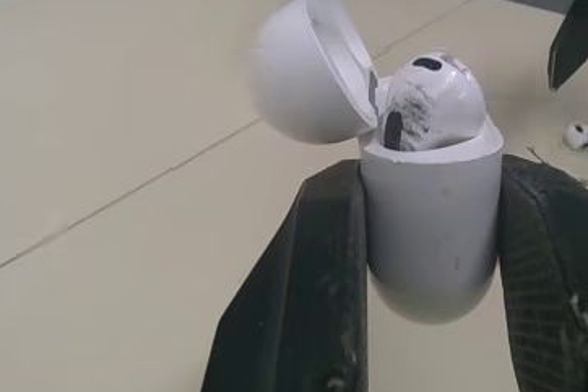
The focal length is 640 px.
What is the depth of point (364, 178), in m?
0.09
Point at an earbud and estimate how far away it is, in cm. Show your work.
Pixel: (436, 109)
Endpoints: (387, 101), (484, 101)
Size in the image = 484 - 387 = 97 px
True size ≈ 1.3 cm
Distance from the camera = focal length · true size / size in the image = 640 · 1.3 / 97 = 8.6 cm
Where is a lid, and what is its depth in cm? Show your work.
Pixel: (312, 78)
Endpoints: (256, 99), (364, 47)
Size in the image = √((364 - 256)² + (99 - 47)²) = 120 px
True size ≈ 1.7 cm
Distance from the camera = focal length · true size / size in the image = 640 · 1.7 / 120 = 9.1 cm
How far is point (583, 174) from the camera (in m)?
0.38
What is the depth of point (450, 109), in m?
0.08
